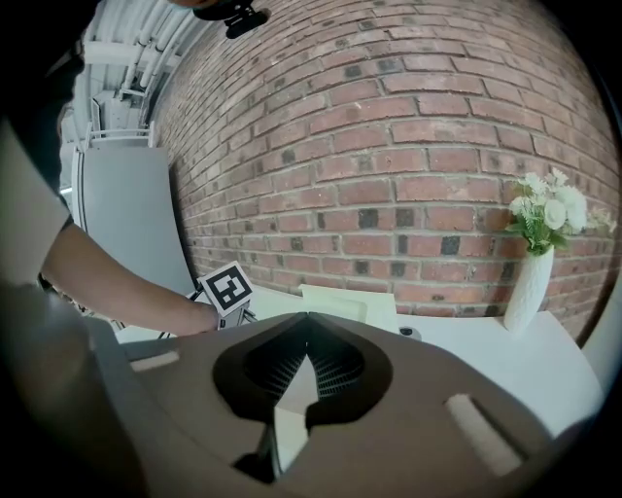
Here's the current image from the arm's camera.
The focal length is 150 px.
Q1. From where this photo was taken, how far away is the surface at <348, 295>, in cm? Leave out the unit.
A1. 34.3

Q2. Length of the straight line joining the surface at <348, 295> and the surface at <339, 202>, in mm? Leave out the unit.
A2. 222

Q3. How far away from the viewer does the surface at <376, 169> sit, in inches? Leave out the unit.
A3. 10.6

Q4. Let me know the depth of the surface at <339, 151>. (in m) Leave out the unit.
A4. 0.289

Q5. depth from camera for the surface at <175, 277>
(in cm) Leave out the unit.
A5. 68.1

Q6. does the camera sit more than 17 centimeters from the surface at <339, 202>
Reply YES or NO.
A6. YES.

